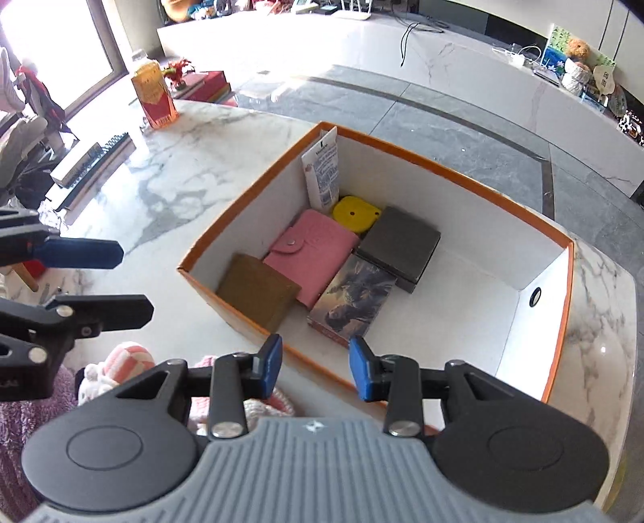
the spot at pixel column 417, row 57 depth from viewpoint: 46 in
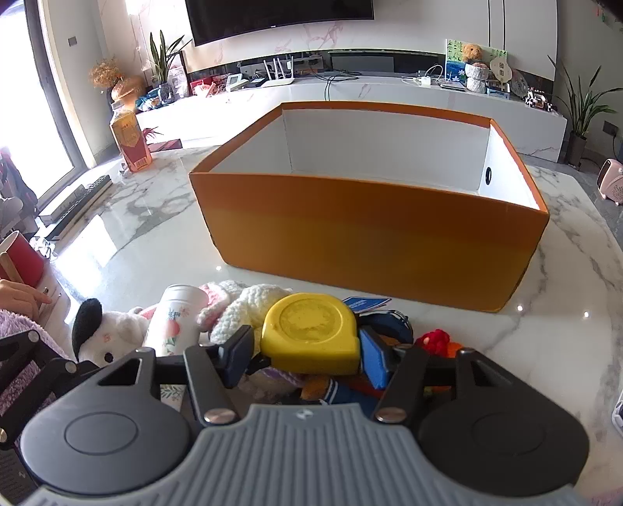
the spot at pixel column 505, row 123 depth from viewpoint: 49 in
